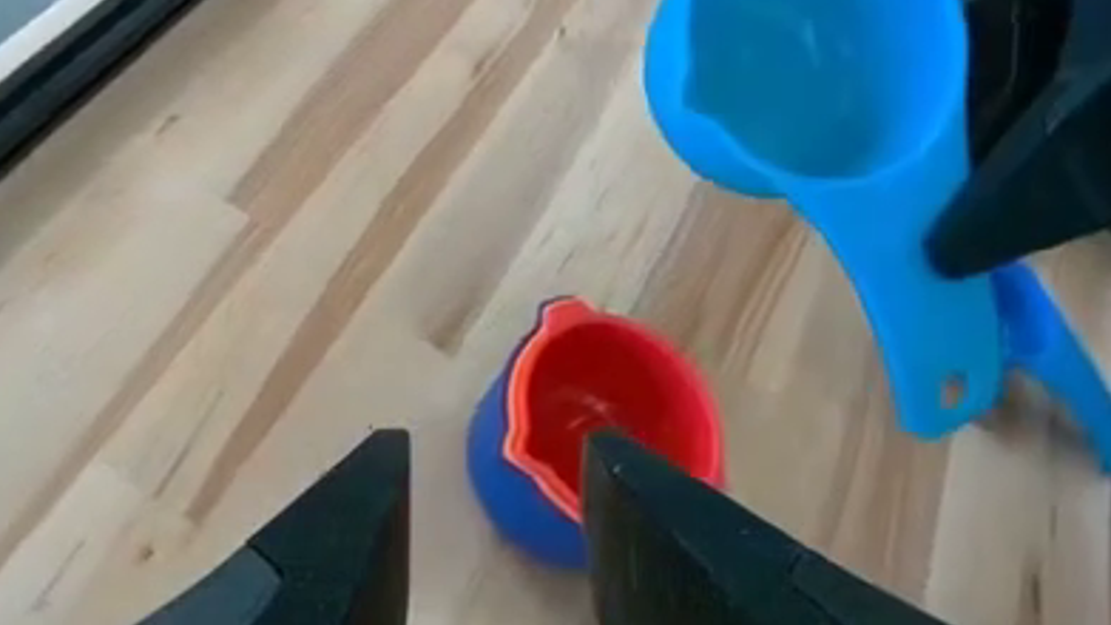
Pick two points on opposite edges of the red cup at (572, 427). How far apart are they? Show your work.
Actual span ≈ 9.1 cm
Endpoints: (473, 485), (690, 361)
Span in pixels = √((690 − 473)² + (485 − 361)²) = 250 px
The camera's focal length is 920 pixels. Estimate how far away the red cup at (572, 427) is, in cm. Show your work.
Distance = focal length × actual span / span in pixels = 920 × 9.1 / 250 = 33.5 cm
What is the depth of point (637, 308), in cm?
41.9
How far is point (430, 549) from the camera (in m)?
0.335
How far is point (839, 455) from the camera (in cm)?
41.3
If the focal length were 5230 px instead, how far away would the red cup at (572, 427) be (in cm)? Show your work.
Distance = focal length × actual span / span in pixels = 5230 × 9.1 / 250 = 190.4 cm
